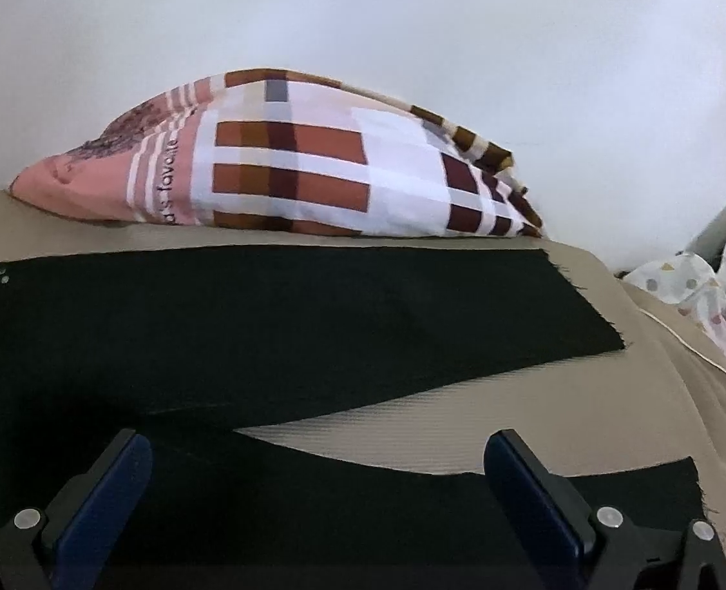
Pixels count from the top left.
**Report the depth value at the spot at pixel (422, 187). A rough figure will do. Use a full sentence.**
Measured from the camera, the spot at pixel (422, 187) is 46cm away.

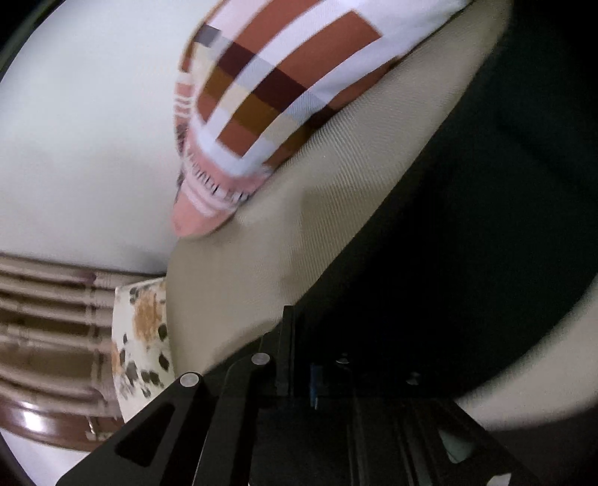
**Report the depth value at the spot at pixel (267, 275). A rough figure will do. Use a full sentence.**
Measured from the camera, the spot at pixel (267, 275) is 24cm away.

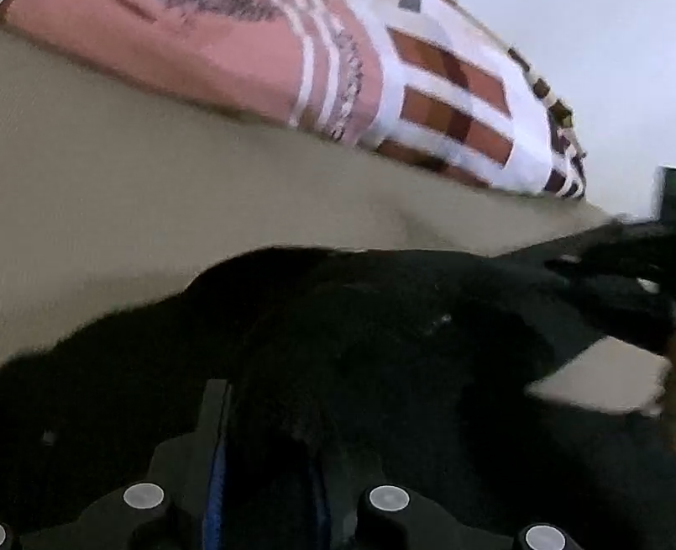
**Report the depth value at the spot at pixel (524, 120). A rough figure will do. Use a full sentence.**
Measured from the camera, the spot at pixel (524, 120) is 57cm away.

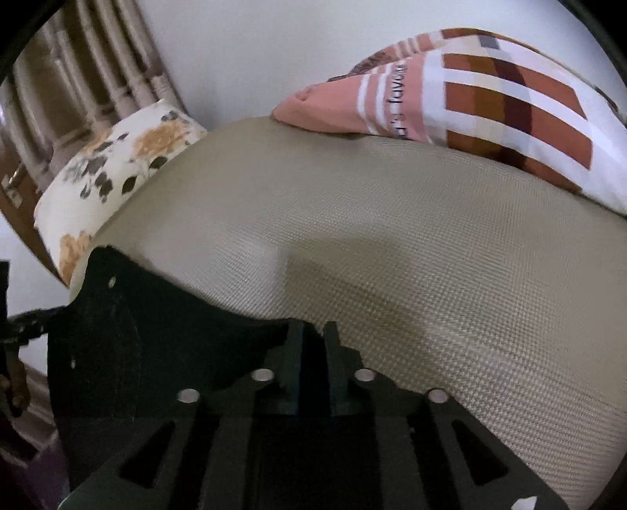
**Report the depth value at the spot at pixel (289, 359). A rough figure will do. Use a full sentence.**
Measured from the camera, the spot at pixel (289, 359) is 9cm away.

